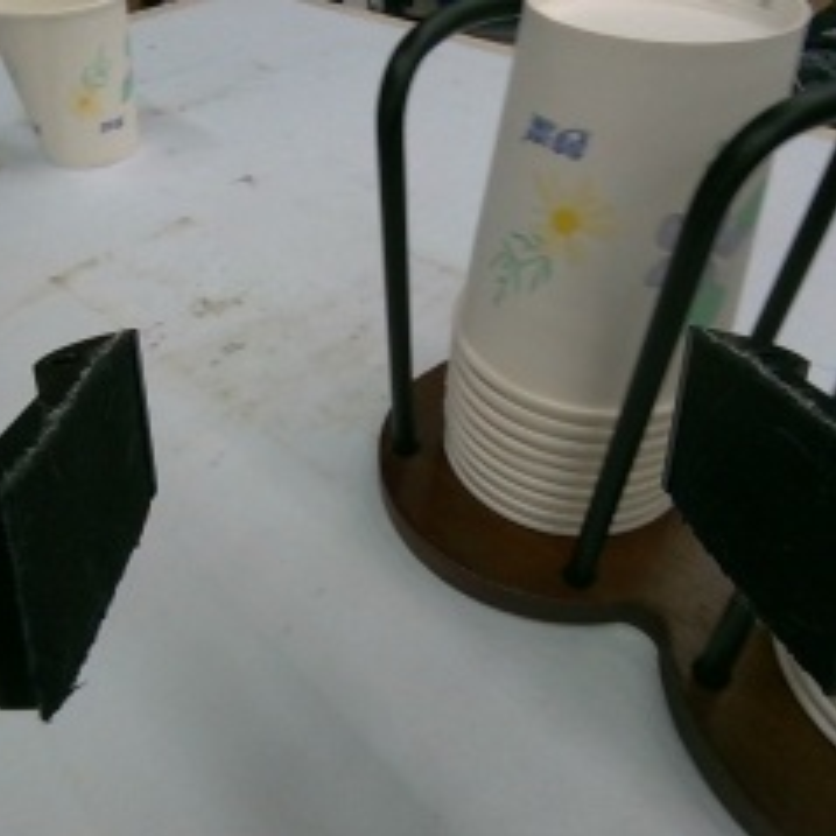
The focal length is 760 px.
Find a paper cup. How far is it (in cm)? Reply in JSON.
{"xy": [57, 36], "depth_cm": 37.4}
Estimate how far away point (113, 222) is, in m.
0.37
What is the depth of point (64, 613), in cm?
8.1
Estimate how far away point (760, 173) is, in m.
0.15
